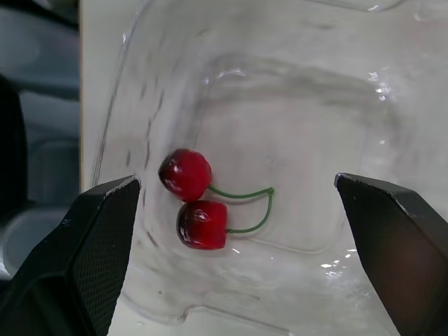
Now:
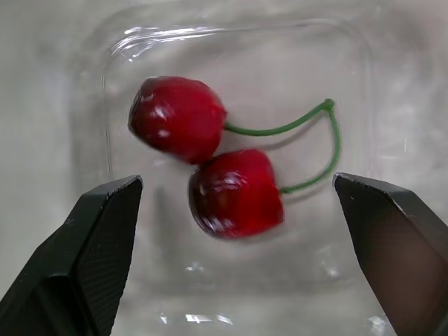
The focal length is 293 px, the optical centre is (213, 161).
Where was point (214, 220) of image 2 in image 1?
moved
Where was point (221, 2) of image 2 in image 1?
[292, 70]
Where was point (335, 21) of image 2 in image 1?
[353, 102]
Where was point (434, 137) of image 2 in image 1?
hidden
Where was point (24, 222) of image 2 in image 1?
[128, 156]
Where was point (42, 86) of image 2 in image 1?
[171, 80]
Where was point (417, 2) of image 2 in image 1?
[400, 108]
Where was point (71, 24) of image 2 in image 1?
[202, 51]
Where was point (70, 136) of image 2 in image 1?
[176, 114]
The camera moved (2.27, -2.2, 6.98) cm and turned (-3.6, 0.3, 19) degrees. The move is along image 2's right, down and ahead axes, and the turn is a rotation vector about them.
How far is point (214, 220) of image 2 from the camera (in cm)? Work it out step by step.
In image 1: it moved, so can't triangulate
Depth ~ 9.2 cm
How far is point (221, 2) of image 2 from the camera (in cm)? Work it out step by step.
In image 1: (292, 70)
Lens distortion: small
Corrected for the turn = (292, 70) rotated by (3.6, -0.3, -19) degrees = (255, 29)
Parallax in x = 255 - 221 = 34 px
Pixels from centre = 255 - 213 = 42 px
Depth = (focal length * move right - pixels from centre * move ahead) / parallax = (293 * 2.27 - 42 * 6.98) / 34 = (665.11 - 293.16) / 34 = 371.95 / 34 = 10.9 cm
